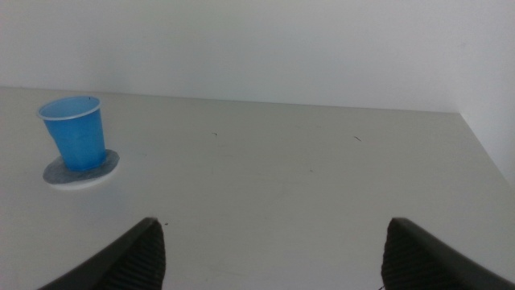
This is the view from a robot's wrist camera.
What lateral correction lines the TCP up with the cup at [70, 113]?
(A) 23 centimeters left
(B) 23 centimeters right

(A) 23 centimeters left

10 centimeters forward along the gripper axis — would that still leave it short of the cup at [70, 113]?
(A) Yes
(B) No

(A) Yes

